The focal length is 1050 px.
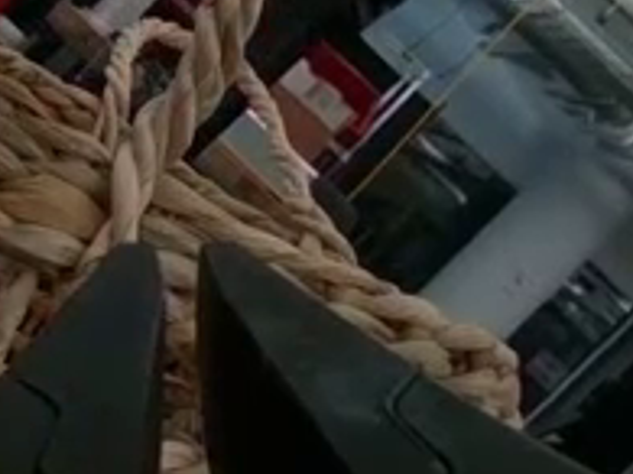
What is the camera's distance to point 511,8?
4282 mm

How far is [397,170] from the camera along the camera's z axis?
14.165 feet

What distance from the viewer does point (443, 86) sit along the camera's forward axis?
4.299 metres

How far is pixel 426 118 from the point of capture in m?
4.306

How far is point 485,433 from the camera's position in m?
0.072

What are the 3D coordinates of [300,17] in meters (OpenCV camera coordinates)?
(-0.014, -0.170, 0.818)

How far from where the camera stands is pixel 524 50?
4319 millimetres

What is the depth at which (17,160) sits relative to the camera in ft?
0.667

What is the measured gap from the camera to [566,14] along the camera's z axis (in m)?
4.027

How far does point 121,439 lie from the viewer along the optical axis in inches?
2.59
